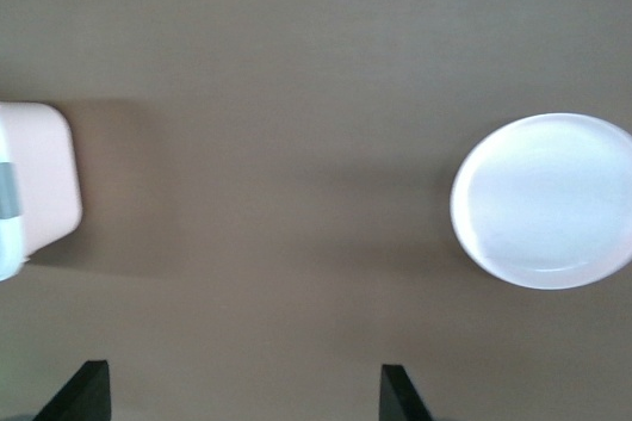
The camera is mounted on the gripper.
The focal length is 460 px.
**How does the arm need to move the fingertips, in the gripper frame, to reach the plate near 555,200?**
30.1 cm to the right, 2.9 cm up and 31.6 cm forward

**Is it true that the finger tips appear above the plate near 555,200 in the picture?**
no

